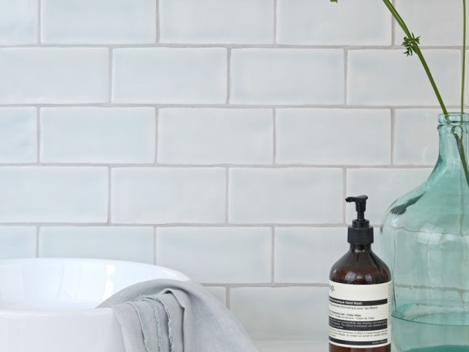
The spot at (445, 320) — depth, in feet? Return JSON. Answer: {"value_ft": 4.3}
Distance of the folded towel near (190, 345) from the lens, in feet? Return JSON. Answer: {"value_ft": 4.0}
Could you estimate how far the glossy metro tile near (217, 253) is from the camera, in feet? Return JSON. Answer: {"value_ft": 4.8}
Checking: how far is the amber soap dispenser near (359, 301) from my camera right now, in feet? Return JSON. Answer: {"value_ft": 4.1}
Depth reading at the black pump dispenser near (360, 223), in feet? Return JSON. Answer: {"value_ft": 4.2}
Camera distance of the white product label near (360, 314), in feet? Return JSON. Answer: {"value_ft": 4.1}
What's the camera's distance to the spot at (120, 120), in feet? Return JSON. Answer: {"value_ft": 4.8}
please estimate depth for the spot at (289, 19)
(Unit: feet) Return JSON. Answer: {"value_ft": 4.8}
